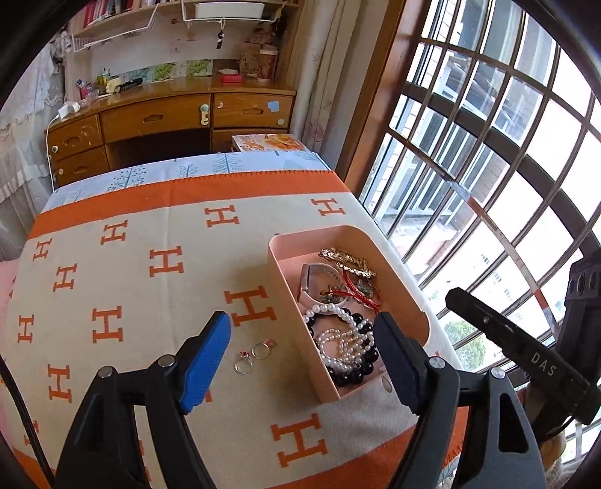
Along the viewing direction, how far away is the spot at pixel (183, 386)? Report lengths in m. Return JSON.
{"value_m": 0.061}

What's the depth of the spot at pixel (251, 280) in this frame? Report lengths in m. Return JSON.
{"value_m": 0.265}

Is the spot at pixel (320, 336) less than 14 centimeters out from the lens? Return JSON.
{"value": false}

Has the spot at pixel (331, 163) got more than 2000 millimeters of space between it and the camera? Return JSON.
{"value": false}

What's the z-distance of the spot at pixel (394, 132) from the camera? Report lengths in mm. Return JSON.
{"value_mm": 680}

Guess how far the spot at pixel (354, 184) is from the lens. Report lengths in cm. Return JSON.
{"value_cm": 91.5}

